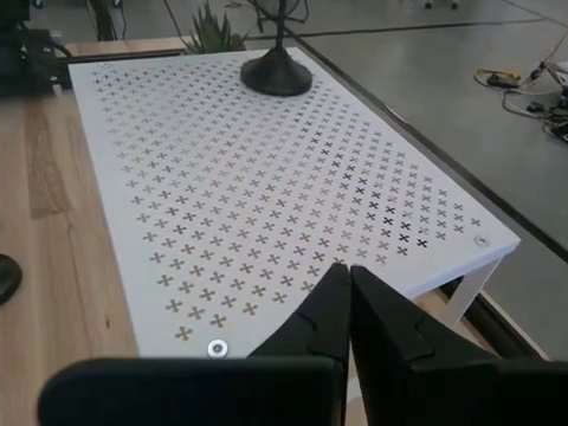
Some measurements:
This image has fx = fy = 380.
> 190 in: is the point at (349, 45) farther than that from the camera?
nope
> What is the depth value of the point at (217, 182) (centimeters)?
25.3 cm
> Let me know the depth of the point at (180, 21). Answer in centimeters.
310.4 cm
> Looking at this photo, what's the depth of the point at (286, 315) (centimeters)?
18.5 cm
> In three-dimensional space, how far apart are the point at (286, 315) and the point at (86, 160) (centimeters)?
41.8 cm
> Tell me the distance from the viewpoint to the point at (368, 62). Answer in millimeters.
2937 mm
